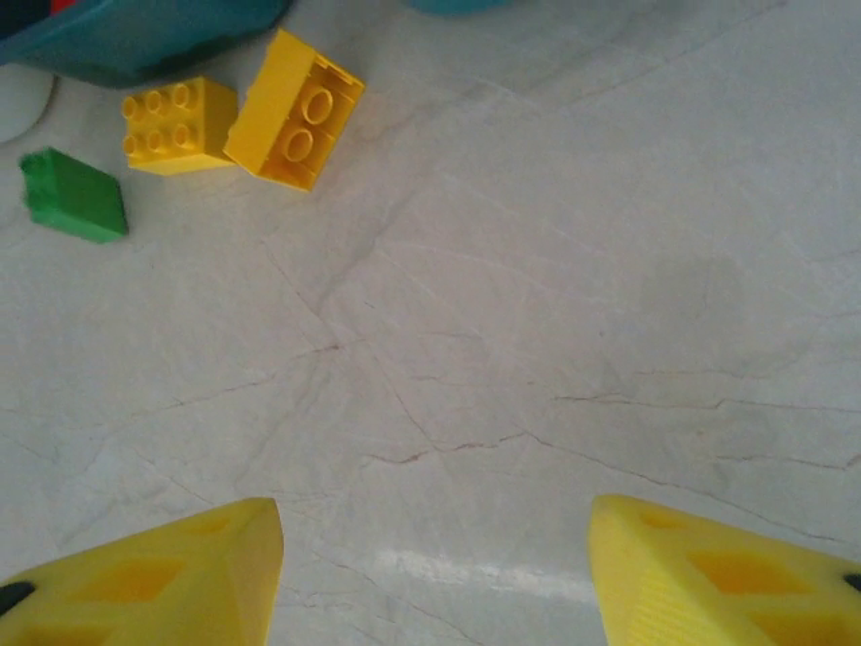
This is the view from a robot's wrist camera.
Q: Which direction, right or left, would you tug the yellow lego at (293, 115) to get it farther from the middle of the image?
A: left
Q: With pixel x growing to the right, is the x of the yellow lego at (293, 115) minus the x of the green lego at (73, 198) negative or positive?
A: positive
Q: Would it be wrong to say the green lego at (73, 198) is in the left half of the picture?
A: no
